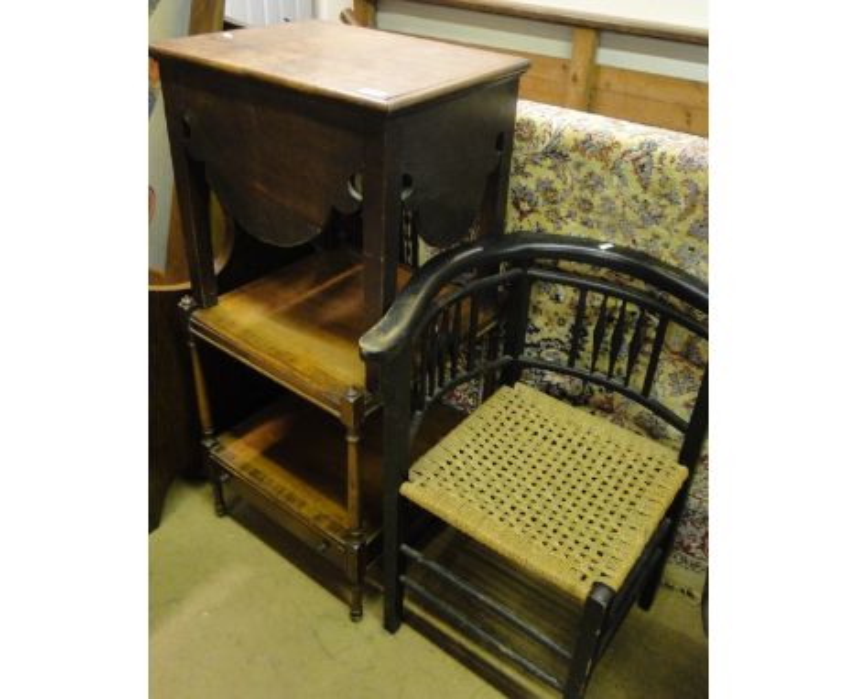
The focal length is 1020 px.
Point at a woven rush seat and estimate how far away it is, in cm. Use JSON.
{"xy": [548, 489], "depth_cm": 160.5}
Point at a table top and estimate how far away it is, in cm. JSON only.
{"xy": [343, 61], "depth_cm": 146.7}
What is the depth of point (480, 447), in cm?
168.3
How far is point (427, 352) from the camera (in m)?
1.60
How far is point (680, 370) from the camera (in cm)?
169.5
